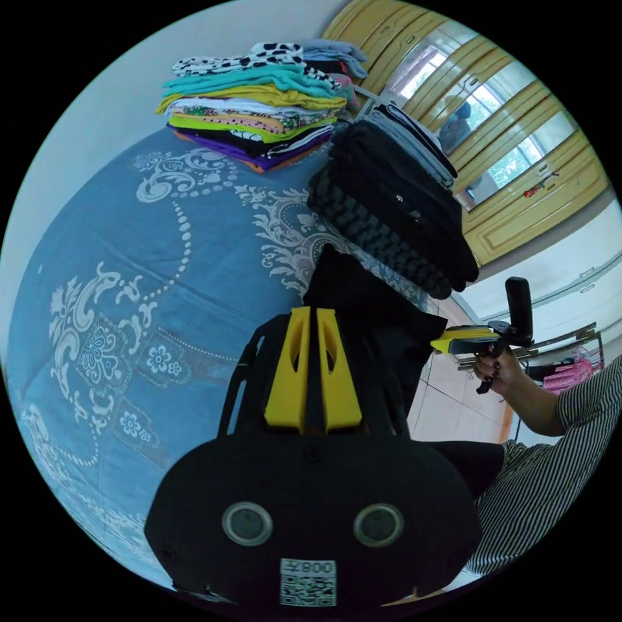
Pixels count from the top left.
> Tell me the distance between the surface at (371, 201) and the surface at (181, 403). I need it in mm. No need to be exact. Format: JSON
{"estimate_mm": 530}
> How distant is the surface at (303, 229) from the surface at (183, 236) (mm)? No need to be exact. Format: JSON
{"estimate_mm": 277}
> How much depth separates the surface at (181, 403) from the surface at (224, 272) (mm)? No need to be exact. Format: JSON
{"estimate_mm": 84}
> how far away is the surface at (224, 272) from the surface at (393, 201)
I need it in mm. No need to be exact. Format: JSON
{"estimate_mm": 374}
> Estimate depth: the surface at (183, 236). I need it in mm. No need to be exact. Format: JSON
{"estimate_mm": 311}
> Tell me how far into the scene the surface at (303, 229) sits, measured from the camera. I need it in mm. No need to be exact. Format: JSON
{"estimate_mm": 407}
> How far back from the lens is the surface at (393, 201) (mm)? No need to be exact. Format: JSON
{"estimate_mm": 317}
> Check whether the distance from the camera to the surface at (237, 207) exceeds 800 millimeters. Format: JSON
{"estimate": false}
